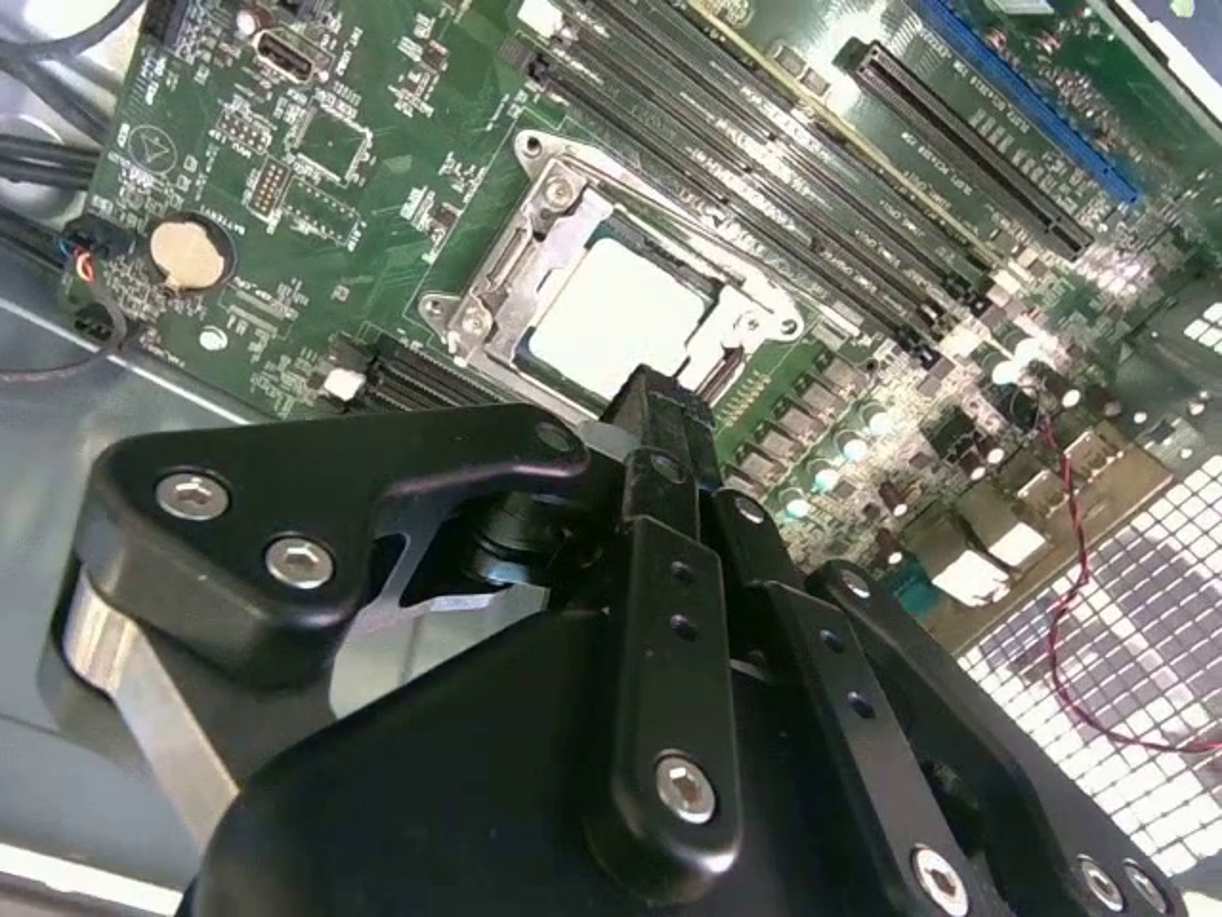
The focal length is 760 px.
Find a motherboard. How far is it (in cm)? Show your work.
Location: (888, 224)
Edges: (119, 301), (1167, 301)
Apparent size = 1167 − 119 = 1048 px
Physical size ≈ 32.7 cm
Depth = focal length × physical size ÷ apparent size = 760 × 32.7 ÷ 1048 = 23.7 cm
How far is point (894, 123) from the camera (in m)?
0.207
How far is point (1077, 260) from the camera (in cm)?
23.0
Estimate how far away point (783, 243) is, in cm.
22.2
